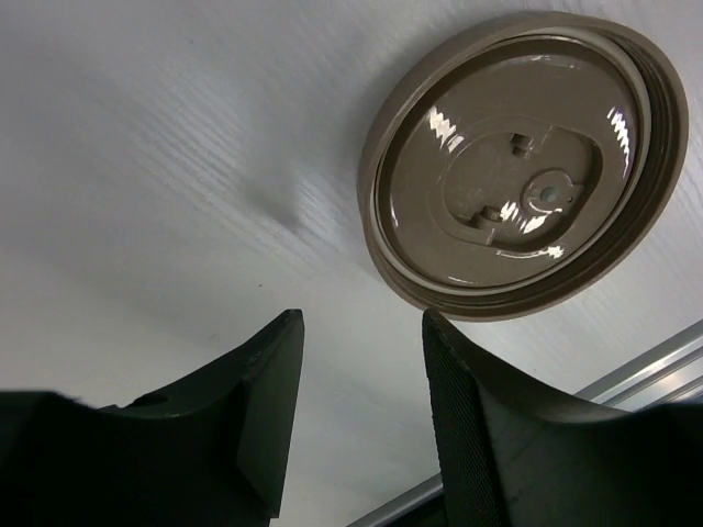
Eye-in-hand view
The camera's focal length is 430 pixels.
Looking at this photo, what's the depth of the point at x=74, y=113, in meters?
Approx. 0.130 m.
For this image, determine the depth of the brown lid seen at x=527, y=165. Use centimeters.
Approx. 15.8 cm.
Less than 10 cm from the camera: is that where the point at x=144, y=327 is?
No.
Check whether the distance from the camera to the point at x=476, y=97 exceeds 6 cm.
Yes.
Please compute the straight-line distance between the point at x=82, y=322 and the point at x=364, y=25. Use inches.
Approx. 6.3 in.
